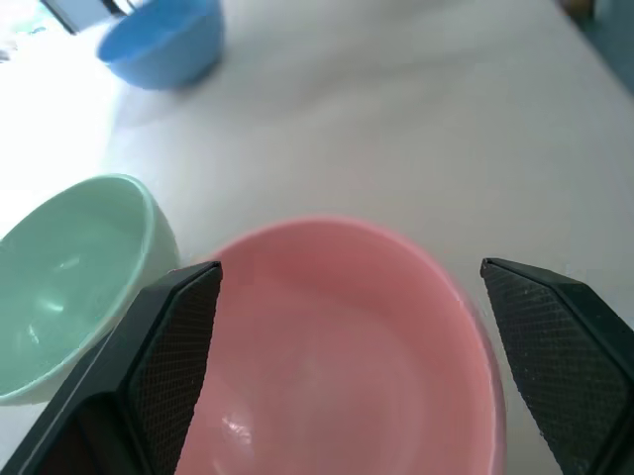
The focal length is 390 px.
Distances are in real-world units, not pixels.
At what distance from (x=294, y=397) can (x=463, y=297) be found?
0.094 meters

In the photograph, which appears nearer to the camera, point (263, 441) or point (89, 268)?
point (263, 441)

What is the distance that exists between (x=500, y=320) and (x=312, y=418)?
10.6 centimetres

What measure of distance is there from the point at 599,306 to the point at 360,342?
11.8 centimetres

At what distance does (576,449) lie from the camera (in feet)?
0.218

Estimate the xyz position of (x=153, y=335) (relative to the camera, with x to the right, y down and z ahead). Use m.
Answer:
(-0.027, 0.016, 0.065)

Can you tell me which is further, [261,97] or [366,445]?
[261,97]

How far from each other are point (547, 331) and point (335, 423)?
0.115 m

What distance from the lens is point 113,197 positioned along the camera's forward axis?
236mm

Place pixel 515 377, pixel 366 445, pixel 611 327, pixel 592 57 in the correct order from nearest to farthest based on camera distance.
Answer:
pixel 611 327
pixel 515 377
pixel 366 445
pixel 592 57

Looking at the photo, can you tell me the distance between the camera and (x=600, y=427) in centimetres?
6.1

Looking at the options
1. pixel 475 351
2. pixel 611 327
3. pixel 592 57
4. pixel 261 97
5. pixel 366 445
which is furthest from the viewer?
pixel 261 97

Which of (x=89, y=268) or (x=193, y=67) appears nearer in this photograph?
(x=89, y=268)

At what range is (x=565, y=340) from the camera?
0.069m

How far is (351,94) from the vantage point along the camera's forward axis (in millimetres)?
292

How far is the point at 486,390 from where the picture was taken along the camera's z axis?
0.359ft

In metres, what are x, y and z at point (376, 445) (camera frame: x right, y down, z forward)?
(0.024, 0.083, 0.157)

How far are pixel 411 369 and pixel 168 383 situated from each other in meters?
0.120

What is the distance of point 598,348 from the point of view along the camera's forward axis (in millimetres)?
61

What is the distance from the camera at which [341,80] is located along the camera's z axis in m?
0.306

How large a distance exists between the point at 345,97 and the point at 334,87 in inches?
0.75

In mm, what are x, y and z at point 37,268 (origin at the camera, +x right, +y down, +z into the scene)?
(-182, 19, 253)

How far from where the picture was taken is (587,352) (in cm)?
6.3
